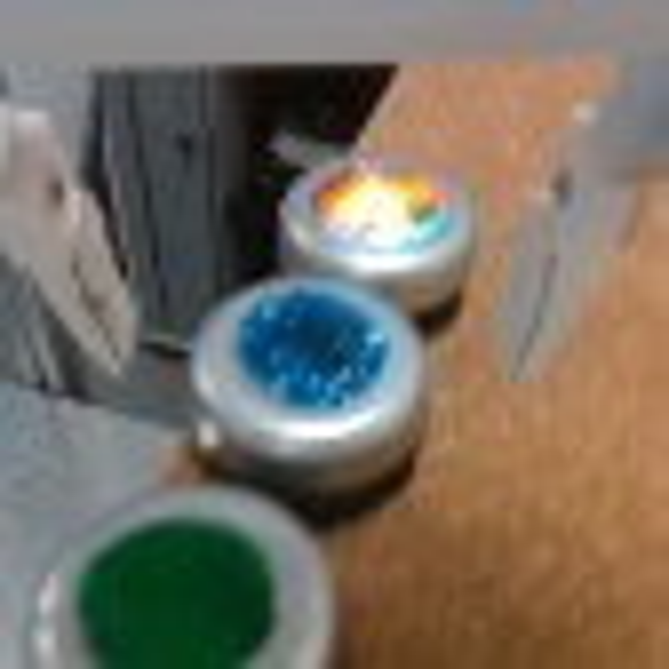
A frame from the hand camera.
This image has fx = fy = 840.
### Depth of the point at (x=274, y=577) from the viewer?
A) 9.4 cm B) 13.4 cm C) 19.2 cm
C

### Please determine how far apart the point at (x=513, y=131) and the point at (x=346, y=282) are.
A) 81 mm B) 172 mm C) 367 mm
B

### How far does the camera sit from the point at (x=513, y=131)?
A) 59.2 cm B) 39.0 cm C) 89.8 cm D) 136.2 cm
B

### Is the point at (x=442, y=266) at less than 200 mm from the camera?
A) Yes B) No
B

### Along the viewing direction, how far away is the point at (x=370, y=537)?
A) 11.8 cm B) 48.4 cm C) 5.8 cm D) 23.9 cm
D

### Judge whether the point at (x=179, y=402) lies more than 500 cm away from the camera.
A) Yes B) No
B

